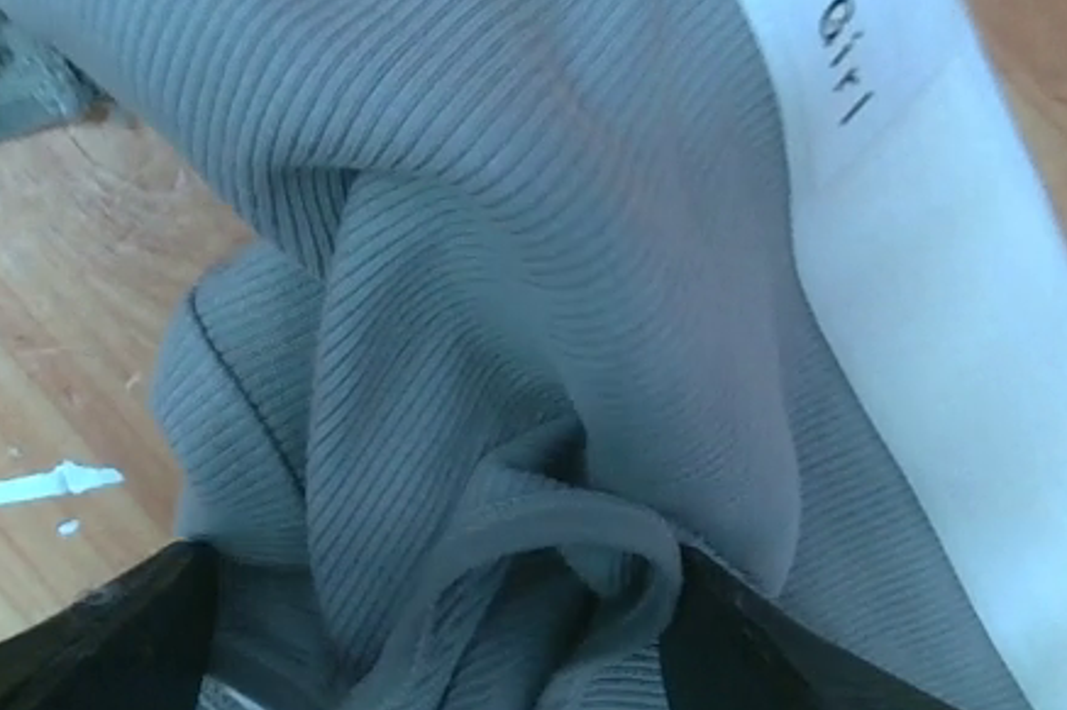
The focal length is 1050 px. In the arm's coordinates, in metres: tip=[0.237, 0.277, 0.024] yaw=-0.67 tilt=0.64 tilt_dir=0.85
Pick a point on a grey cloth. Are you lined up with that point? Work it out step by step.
Grey cloth: at (504, 384)
Spot straight below the gripper: (434, 571)
Gap right in the picture ~ 0.008 m
Gap up in the picture ~ 0.030 m
Picture right, in the arm's axes = (cos(yaw), sin(yaw)) = (cos(-0.67), sin(-0.67)) = (0.784, -0.621)
Picture up, in the arm's axes = (-sin(yaw), cos(yaw)) = (0.621, 0.784)
Move = gap right * picture right + gap up * picture up = 0.008 * (0.784, -0.621) + 0.030 * (0.621, 0.784) = (0.025, 0.019) m
Target = tip + move = (0.237, 0.277) + (0.025, 0.019) = (0.262, 0.296) m
Length of the move = sqrt(0.025**2 + 0.019**2) = 0.031 m
Lined up (within 0.02 m)? 0.031 >= 0.02, so no
